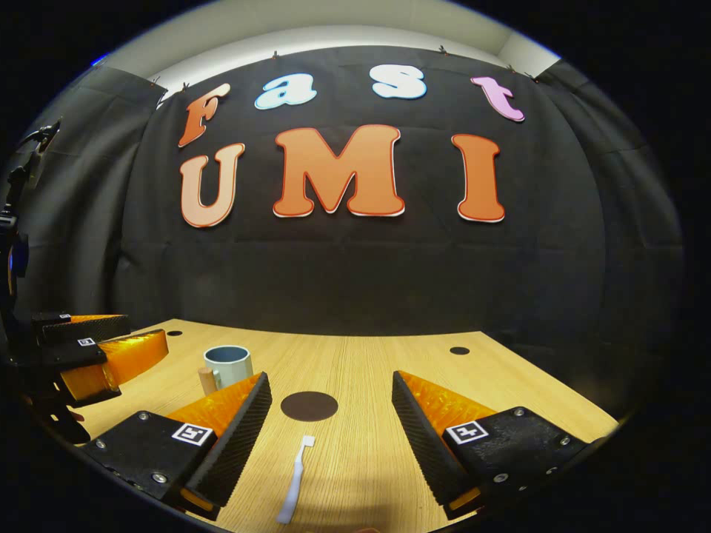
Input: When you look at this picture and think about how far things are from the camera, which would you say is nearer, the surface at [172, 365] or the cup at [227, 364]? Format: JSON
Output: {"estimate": "cup at [227, 364]"}
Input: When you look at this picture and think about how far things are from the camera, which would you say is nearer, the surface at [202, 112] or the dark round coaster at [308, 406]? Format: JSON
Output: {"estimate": "dark round coaster at [308, 406]"}
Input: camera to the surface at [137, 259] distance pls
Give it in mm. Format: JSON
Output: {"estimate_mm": 665}
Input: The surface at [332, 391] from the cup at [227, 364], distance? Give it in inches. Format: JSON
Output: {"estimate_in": 7.4}
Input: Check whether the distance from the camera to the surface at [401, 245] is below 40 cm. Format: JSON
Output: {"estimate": false}
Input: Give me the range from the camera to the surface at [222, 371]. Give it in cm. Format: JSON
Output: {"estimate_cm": 27.1}
